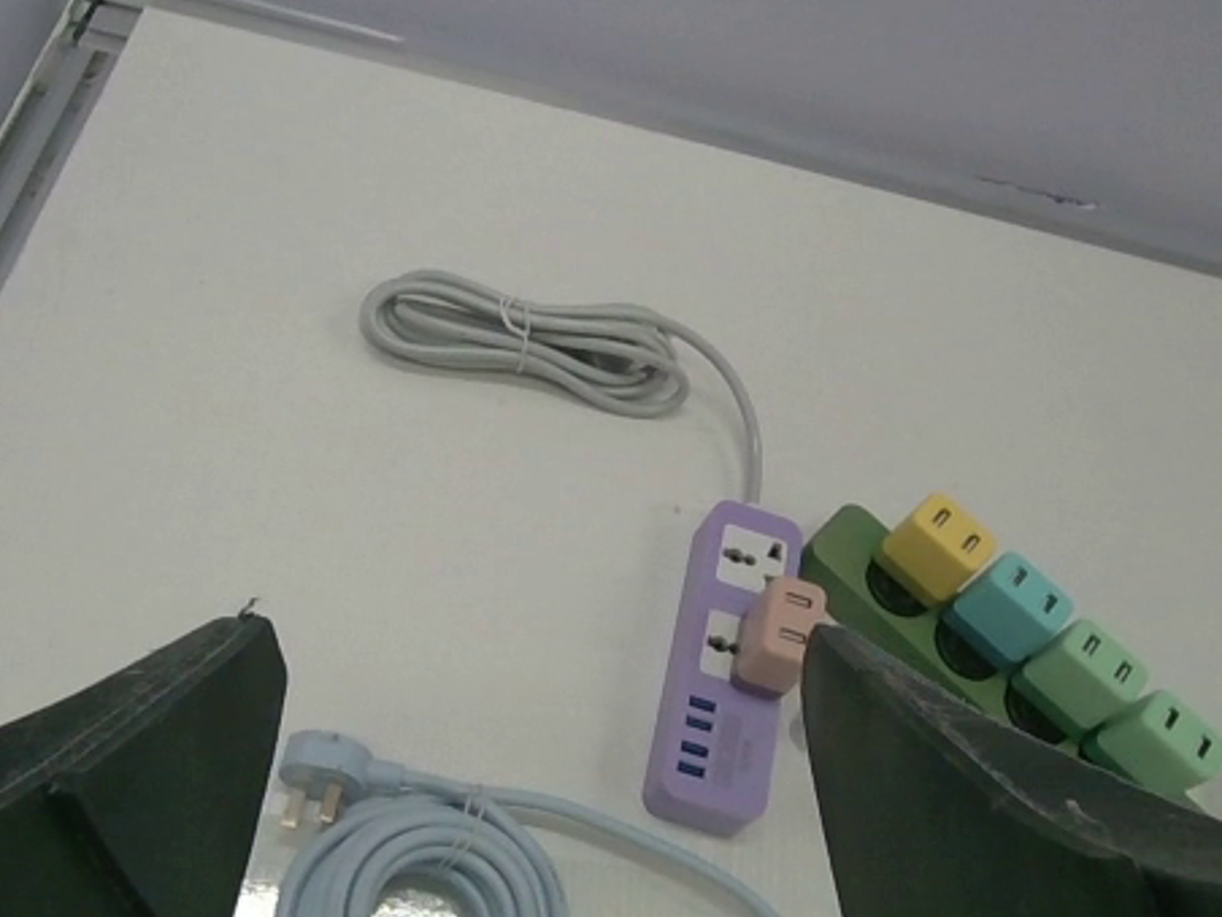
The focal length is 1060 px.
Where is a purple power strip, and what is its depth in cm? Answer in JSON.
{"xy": [712, 753], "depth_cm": 46.6}
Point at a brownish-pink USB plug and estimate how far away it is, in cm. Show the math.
Position in the image: (785, 612)
Endpoints: (757, 689), (797, 580)
Apparent size = √((797 - 757)² + (689 - 580)²) = 116 px
Physical size ≈ 5.2 cm
Depth = focal length × physical size / apparent size = 1060 × 5.2 / 116 = 47.5 cm
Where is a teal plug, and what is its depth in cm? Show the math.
Position in the image: (1012, 607)
Endpoints: (973, 649), (1046, 577)
Apparent size = √((1046 - 973)² + (649 - 577)²) = 103 px
Physical size ≈ 5.0 cm
Depth = focal length × physical size / apparent size = 1060 × 5.0 / 103 = 51.5 cm
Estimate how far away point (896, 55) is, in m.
0.676
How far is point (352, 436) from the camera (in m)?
0.538
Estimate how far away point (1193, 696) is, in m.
0.575
